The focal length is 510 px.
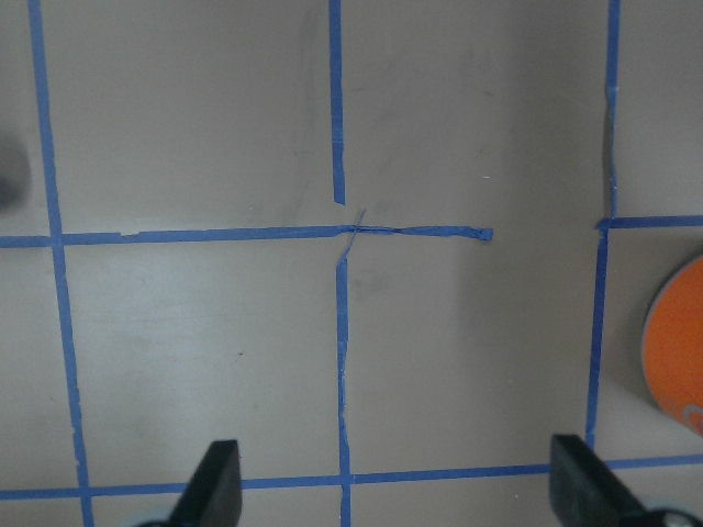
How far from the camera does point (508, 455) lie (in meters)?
0.49

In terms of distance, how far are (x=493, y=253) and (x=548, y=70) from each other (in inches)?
6.44

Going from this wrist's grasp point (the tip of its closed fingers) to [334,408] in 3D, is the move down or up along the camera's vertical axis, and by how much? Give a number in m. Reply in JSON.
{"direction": "down", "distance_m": 0.076}

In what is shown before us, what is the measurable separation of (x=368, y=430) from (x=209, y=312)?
0.18m

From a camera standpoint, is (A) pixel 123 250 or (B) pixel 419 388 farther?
(B) pixel 419 388

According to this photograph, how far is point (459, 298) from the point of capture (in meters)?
0.47

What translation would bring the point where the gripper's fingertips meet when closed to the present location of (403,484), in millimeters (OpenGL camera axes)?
(37, -153, -330)

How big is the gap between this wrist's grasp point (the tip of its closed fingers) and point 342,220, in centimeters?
30.6

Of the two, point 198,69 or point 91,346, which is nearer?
point 198,69

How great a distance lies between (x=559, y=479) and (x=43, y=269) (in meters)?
0.45

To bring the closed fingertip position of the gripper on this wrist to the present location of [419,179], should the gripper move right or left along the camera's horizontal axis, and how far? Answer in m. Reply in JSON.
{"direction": "right", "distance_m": 0.046}

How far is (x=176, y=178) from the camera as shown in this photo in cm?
43.7

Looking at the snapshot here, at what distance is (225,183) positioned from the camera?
1.442ft

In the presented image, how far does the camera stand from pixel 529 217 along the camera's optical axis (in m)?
0.46

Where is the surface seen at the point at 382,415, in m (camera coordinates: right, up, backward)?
(0.028, -0.141, -0.478)

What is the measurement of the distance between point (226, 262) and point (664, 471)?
1.539ft

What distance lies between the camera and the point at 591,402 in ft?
1.60

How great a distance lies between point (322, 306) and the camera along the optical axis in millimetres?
460

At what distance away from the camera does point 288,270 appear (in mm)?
454

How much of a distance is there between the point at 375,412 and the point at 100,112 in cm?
35.7

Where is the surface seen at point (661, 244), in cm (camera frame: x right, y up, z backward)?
(28.3, 1.9, -46.7)

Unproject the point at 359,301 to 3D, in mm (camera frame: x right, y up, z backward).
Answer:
(6, -33, -461)

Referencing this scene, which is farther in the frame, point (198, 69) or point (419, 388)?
point (419, 388)

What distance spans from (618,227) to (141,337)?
1.451ft

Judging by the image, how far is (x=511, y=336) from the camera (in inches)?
18.62
